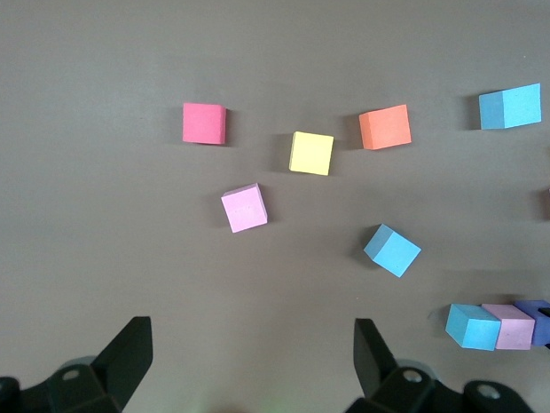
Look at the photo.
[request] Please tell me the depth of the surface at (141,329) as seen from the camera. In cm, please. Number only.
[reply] 13.9
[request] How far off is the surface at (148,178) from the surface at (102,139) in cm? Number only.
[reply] 10.3
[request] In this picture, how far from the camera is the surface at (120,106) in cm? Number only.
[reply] 58.7
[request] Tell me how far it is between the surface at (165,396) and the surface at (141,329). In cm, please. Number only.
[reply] 67.1
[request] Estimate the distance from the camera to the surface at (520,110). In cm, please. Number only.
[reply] 54.3
